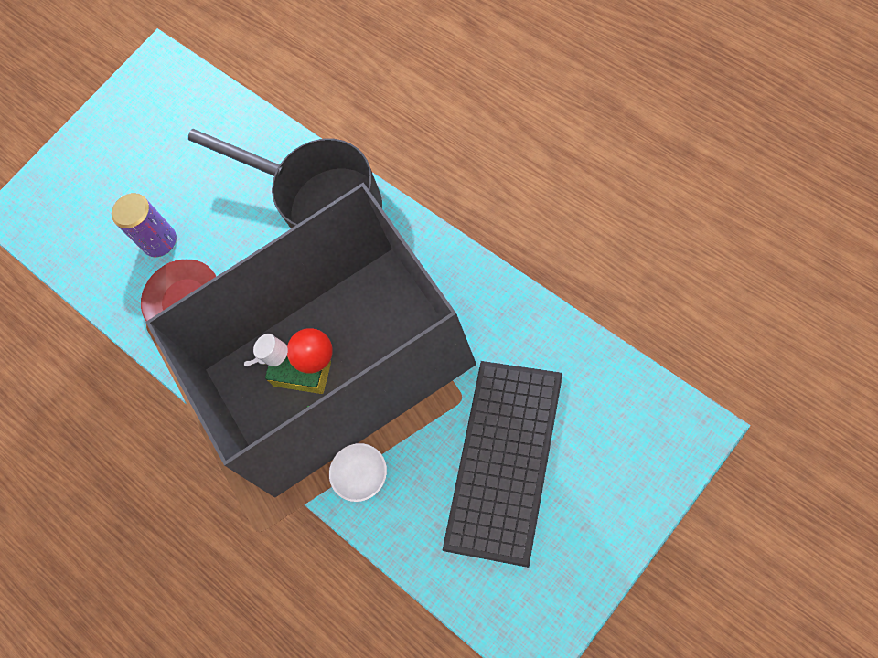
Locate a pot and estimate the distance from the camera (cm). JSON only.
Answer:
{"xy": [305, 174], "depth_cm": 173.5}

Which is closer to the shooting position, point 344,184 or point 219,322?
point 219,322

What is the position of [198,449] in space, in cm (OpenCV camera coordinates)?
(-57.4, 28.7, 237.9)

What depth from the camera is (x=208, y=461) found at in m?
2.36

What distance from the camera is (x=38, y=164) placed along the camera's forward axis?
73.63 inches

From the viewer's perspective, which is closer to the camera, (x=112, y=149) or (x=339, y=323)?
(x=339, y=323)

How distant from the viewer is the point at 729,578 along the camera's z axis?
2.08m

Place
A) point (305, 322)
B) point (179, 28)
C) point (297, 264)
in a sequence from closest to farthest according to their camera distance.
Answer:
point (297, 264) < point (305, 322) < point (179, 28)

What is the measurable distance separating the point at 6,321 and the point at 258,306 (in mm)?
1310

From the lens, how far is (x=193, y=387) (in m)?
1.47

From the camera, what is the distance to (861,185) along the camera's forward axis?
234.4cm

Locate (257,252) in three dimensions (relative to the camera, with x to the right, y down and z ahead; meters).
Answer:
(-0.268, -0.113, 1.469)

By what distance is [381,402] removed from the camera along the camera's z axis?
1.49 meters

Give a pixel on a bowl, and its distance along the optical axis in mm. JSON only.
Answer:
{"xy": [358, 472], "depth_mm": 1548}

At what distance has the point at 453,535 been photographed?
147.7 centimetres

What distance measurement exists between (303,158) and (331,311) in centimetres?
27.0

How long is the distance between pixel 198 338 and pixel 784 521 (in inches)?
50.89

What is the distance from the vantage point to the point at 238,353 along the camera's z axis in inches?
65.23

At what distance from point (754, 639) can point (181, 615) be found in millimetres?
1240
